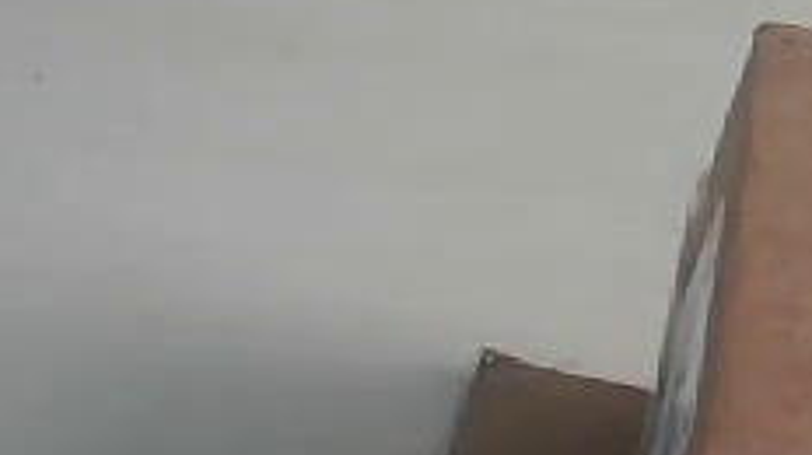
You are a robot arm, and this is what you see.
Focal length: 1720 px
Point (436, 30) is 0 inches above the tabletop.
